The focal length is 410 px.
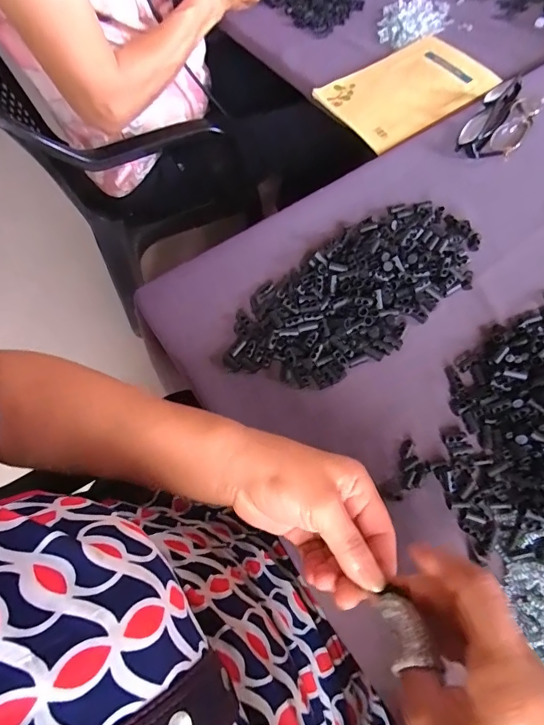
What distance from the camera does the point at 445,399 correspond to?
0.36 m

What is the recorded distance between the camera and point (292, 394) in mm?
362

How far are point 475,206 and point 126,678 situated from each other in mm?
497

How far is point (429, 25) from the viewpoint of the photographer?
632mm

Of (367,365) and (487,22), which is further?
(487,22)

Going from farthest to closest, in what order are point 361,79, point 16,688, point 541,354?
point 361,79 → point 541,354 → point 16,688

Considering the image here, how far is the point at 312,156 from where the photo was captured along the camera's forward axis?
745 millimetres

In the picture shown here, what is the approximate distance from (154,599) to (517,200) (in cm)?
50.2

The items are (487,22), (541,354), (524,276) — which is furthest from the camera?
(487,22)

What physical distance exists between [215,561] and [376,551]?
0.11 meters

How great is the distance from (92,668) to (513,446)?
317mm

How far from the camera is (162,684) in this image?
0.571ft

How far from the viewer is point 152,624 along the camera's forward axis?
0.605 feet

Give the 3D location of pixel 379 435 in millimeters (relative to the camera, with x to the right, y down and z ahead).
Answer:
(91, 62, 348)

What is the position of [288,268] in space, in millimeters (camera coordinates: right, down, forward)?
(17, -97, 426)

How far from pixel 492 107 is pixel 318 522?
0.52 meters

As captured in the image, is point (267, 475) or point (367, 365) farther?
point (367, 365)

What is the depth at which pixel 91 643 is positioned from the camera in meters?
0.17

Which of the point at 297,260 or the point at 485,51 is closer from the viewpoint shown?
the point at 297,260

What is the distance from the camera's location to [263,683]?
23.2 centimetres

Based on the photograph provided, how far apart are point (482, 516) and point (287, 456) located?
0.562 ft

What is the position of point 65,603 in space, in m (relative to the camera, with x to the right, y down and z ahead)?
(-0.087, 0.102, 0.175)

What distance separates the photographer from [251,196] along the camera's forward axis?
795 mm
